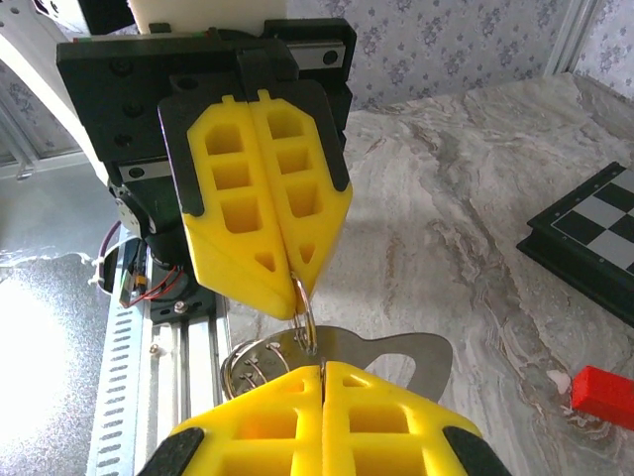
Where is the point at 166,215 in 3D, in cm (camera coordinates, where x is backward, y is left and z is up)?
(-38.2, 15.0, 2.3)

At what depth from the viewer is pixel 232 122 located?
113 millimetres

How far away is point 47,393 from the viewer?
1.225ft

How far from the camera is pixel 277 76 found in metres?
0.124

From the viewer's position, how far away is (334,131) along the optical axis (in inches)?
4.79

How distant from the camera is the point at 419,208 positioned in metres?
0.514

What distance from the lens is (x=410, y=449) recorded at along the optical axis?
59 mm

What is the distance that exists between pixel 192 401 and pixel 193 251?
0.303 metres

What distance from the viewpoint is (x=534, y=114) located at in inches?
25.74

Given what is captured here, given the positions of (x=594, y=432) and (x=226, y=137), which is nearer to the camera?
(x=226, y=137)

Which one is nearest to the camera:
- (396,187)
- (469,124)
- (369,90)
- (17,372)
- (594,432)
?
(594,432)

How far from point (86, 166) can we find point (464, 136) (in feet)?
2.029

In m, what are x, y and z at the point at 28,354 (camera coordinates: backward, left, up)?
(-0.403, 0.305, -0.122)

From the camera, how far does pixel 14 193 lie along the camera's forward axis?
59.2 cm

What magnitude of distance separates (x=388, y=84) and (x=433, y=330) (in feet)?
1.710

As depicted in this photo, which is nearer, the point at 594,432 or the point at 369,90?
the point at 594,432

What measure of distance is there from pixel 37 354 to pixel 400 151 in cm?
53.7
